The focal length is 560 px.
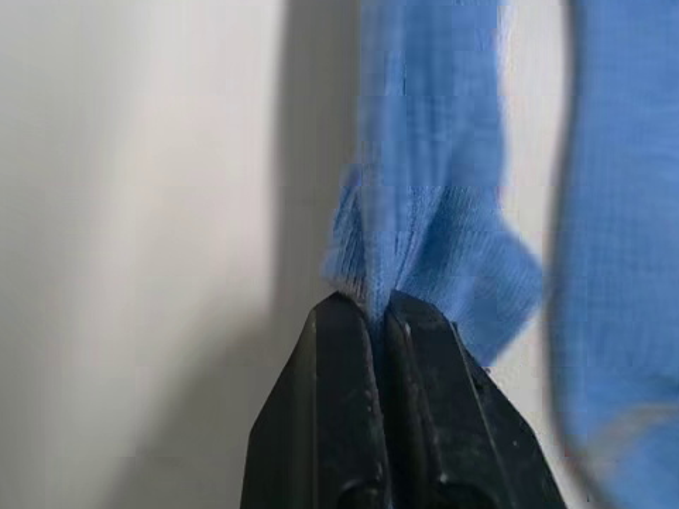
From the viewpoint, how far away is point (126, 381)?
3.27 inches

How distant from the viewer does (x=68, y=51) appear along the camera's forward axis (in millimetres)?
89

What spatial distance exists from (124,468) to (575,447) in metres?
0.097

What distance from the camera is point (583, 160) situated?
0.150 metres

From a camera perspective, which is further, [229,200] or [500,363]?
[500,363]

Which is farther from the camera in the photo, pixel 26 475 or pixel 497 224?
pixel 497 224

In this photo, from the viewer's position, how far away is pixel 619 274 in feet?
0.459

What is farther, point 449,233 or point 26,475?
point 449,233

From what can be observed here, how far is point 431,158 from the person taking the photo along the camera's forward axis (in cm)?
10.0

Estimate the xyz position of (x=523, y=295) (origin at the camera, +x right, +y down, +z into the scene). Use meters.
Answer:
(0.038, 0.008, 0.118)

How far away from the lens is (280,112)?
0.340 feet

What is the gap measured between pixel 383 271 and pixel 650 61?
133mm

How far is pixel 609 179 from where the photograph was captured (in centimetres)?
15.0

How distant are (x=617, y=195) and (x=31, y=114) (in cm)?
13.8

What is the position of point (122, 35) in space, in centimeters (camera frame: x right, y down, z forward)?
(-3.7, -3.8, 9.4)

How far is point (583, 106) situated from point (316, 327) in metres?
0.117

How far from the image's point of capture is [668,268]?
5.80 inches

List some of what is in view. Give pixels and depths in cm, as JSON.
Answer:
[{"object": "sock", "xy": [429, 198], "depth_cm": 10.0}]
